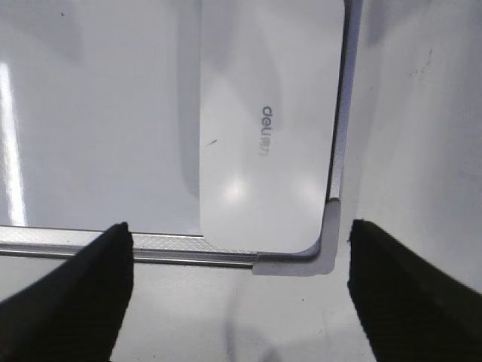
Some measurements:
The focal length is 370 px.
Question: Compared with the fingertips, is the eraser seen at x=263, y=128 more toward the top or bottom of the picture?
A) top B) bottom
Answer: A

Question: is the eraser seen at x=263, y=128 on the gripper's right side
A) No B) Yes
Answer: B

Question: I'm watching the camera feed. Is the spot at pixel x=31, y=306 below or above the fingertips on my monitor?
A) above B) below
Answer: B

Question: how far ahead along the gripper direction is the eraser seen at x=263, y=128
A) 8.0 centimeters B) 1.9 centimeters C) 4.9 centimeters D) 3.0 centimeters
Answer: A

